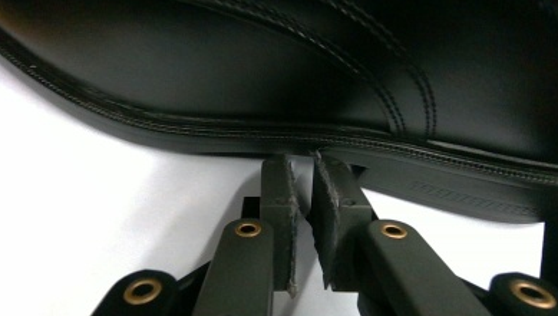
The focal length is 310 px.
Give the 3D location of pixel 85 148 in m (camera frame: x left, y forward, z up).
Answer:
(0.069, 0.108, 0.003)

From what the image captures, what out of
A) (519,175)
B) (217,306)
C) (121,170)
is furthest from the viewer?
(121,170)

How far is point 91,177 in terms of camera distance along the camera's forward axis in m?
0.122

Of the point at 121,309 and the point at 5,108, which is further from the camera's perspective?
the point at 5,108

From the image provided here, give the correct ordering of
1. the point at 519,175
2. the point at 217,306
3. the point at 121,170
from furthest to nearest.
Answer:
1. the point at 121,170
2. the point at 519,175
3. the point at 217,306

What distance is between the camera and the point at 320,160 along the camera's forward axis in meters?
0.096

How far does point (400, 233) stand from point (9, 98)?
0.144m

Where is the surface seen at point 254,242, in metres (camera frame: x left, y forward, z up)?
(0.005, 0.067, -0.018)

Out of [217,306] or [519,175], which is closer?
[217,306]

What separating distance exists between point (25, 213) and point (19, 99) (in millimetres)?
43

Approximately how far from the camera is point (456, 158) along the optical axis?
0.284 feet

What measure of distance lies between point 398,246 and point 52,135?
0.402 feet

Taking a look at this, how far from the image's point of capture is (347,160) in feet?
0.321

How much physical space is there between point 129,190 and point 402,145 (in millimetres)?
101

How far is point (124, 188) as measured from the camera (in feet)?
0.399

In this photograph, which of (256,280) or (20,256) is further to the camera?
(20,256)

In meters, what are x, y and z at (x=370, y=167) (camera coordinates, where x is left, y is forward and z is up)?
(-0.029, 0.100, -0.003)

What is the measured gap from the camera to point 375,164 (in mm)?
98

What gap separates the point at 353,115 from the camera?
83 millimetres

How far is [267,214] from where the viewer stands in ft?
0.256

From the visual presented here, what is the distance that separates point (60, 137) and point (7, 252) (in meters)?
0.043

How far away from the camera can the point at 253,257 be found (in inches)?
2.46

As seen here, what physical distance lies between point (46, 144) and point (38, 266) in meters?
0.047
